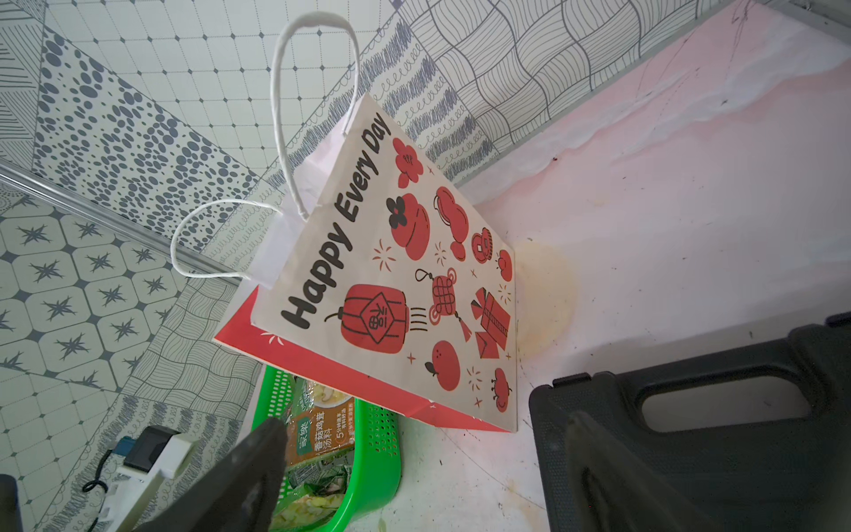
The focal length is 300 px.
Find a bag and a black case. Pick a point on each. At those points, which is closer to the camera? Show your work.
Bag: at (391, 276), depth ≈ 22.9 cm
Black case: at (690, 460), depth ≈ 16.9 cm
Depths: 16.9 < 22.9
Closer: black case
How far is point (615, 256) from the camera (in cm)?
31.4
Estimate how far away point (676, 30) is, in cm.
41.6
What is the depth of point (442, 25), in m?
0.42
